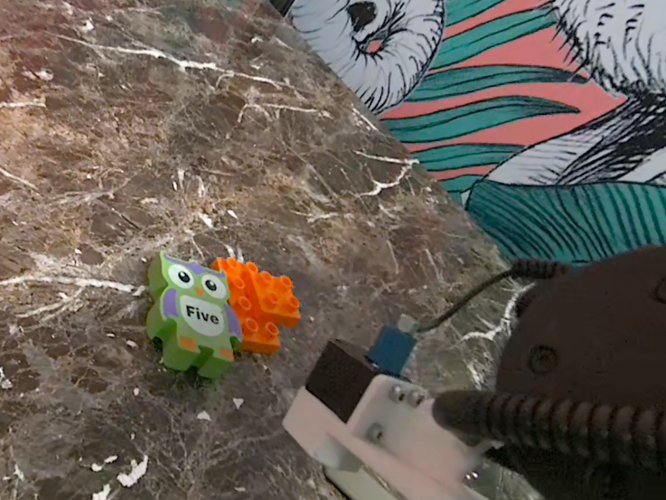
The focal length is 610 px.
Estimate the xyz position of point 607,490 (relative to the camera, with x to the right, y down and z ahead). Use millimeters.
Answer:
(52, 46, 145)

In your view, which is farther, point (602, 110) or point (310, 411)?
point (602, 110)

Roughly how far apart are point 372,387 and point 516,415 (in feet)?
0.36

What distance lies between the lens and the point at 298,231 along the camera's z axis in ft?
1.69

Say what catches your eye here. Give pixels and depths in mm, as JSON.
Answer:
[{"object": "orange studded brick", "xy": [266, 302], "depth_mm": 393}, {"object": "green owl-shaped block", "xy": [192, 316], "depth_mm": 343}]

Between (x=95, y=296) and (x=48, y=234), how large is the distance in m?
0.05

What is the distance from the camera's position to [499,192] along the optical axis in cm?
81.4

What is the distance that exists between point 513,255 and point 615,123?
160 mm

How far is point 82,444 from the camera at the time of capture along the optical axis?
0.27m

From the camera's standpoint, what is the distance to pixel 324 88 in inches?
29.90

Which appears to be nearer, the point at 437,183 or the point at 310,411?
the point at 310,411

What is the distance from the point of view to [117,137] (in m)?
0.44

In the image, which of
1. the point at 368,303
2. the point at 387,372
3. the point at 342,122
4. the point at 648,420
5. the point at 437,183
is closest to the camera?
the point at 648,420

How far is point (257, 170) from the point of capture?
0.54m

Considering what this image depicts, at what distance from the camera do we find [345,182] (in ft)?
2.06

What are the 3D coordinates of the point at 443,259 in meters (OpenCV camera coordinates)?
(0.094, 0.010, 0.644)

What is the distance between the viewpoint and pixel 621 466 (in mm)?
146
